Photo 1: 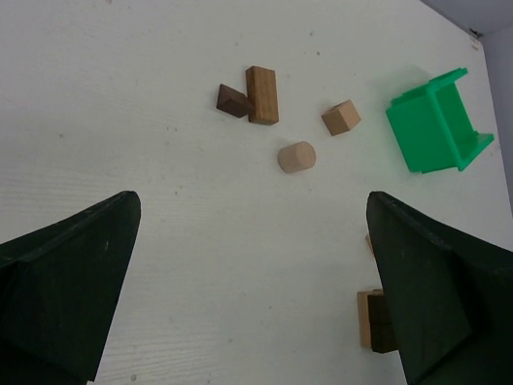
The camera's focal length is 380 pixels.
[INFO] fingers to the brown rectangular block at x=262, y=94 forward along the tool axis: 230 mm.
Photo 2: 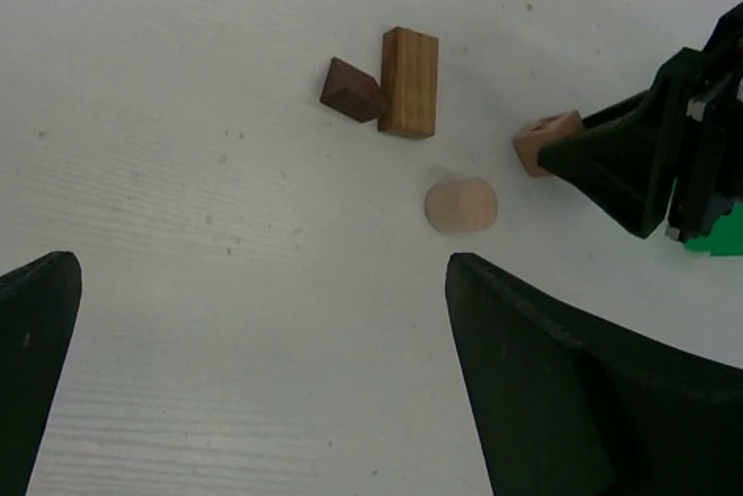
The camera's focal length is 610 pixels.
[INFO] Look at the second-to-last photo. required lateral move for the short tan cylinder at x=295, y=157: Right.
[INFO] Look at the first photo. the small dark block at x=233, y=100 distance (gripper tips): 232 mm.
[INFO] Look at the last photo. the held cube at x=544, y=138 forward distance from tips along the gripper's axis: 193 mm.
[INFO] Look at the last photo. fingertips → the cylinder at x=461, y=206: 211 mm.
